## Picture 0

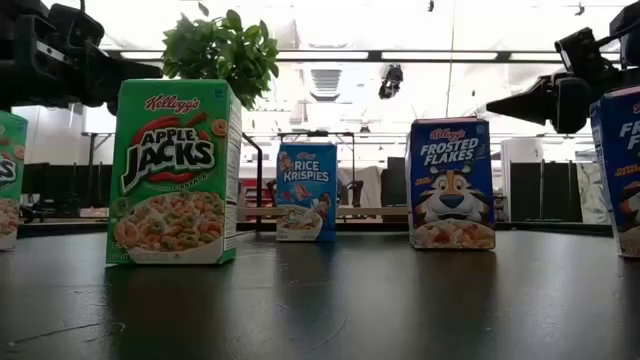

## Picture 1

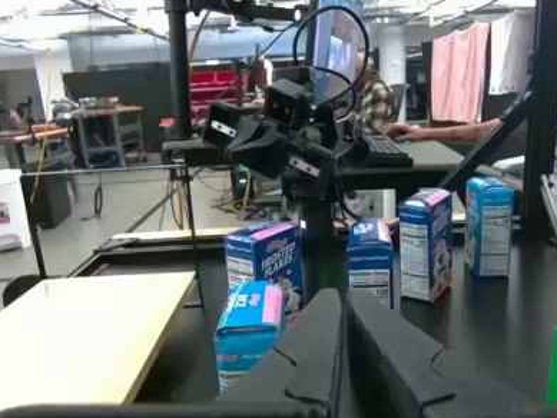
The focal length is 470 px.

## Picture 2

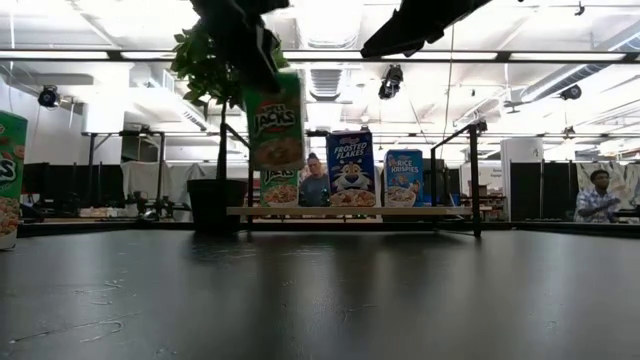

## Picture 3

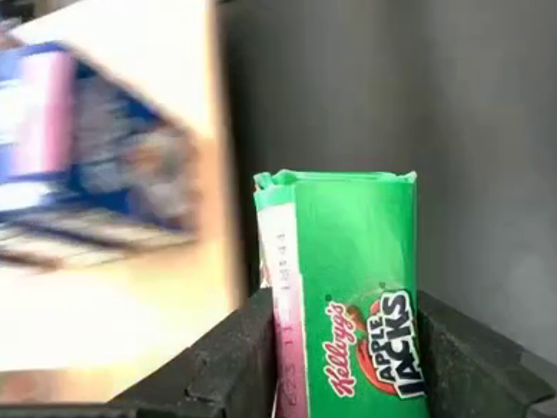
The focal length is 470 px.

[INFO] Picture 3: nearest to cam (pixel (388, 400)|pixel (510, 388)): pixel (510, 388)
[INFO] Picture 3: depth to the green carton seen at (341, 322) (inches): 3.2
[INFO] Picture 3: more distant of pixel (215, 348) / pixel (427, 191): pixel (427, 191)
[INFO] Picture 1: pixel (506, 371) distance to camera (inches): 16.0
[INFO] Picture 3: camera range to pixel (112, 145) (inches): 8.7
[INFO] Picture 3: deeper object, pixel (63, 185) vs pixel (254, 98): pixel (254, 98)
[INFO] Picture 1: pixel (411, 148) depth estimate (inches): 52.7
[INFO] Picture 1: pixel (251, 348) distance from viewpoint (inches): 10.5
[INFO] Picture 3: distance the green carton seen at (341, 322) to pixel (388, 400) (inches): 0.6
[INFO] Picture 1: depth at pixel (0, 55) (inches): 187.3
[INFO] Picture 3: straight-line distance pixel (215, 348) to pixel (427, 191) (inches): 10.0
